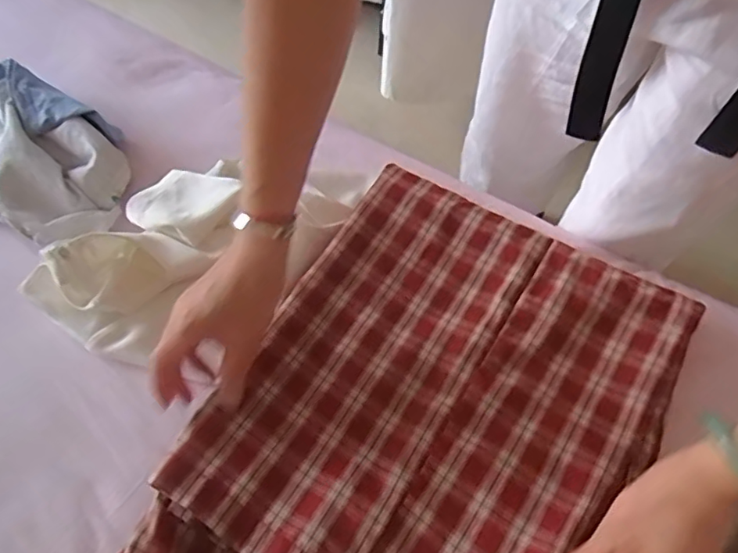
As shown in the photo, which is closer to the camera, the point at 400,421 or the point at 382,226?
the point at 400,421

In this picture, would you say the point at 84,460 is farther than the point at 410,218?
No

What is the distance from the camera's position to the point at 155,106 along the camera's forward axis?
2.218 ft

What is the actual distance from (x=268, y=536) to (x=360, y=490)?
0.245 feet

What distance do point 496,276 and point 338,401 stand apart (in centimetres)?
19.2

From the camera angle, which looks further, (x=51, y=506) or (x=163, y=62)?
(x=163, y=62)

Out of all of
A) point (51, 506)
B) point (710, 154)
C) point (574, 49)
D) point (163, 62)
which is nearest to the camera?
point (51, 506)

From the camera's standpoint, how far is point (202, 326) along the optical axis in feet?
1.25

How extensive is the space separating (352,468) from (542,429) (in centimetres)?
15.7

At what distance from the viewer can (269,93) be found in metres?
0.35

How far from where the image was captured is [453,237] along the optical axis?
54.8 cm

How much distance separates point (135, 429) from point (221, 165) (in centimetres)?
28.2

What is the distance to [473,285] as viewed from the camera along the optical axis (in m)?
0.53

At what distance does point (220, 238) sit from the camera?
0.53m

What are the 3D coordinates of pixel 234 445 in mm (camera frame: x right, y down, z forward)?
(-106, 133, 424)

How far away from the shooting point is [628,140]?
55.3 cm

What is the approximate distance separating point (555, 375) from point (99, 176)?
0.49 metres

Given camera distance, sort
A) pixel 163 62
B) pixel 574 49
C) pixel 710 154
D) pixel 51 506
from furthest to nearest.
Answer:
pixel 163 62 > pixel 574 49 > pixel 710 154 > pixel 51 506

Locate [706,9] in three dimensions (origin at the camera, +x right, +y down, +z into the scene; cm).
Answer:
(27.2, -21.6, 45.0)

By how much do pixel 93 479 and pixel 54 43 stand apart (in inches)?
23.82

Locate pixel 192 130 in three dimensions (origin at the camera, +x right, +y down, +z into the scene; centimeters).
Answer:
(-21.7, -17.9, 65.9)

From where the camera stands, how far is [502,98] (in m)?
0.69

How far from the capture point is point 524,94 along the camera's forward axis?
0.68m
